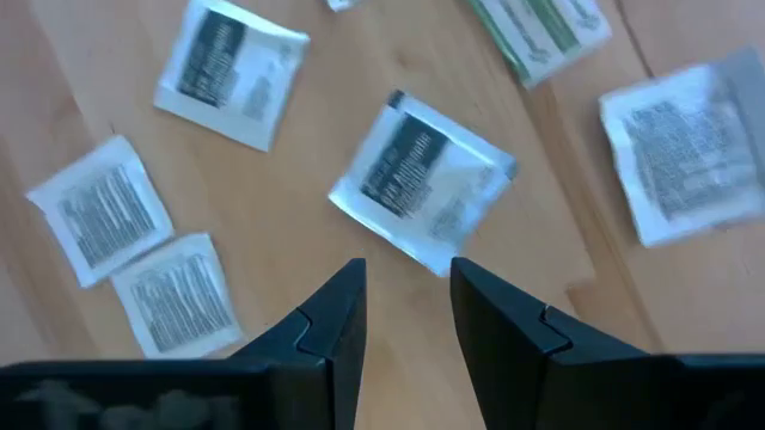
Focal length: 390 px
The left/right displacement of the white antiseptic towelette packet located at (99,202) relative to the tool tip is 13.9 cm left.
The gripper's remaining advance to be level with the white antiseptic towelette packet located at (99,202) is 7.1 cm.
